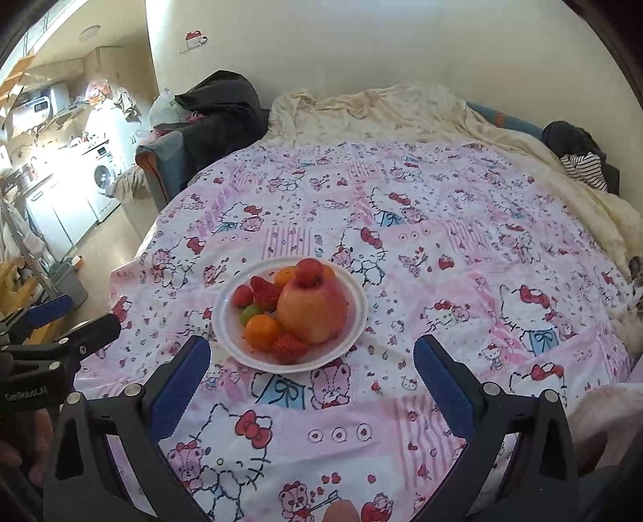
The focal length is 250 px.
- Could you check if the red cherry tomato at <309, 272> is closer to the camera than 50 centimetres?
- yes
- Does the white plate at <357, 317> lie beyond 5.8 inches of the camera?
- yes
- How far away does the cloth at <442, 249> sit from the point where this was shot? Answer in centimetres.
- Looks like 36.5 centimetres.
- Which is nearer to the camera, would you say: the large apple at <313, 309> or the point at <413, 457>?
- That's the point at <413, 457>.
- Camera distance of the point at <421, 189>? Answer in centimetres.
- I'd estimate 52.8 centimetres.
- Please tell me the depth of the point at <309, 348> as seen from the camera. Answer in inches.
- Roughly 11.0 inches.
